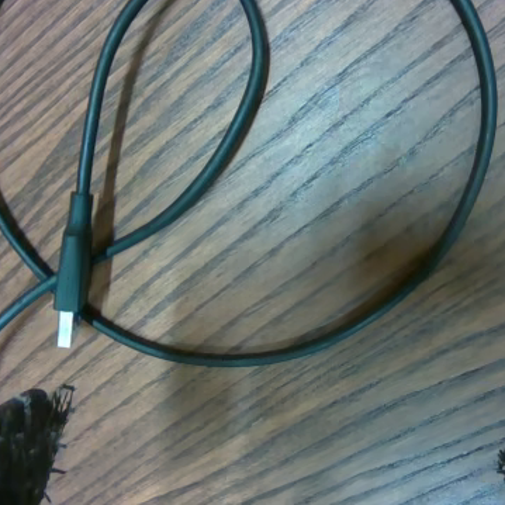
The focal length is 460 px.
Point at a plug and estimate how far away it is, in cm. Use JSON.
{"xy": [73, 275], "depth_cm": 14.6}
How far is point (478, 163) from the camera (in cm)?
13.0
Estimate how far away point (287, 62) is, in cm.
13.9
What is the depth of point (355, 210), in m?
0.139
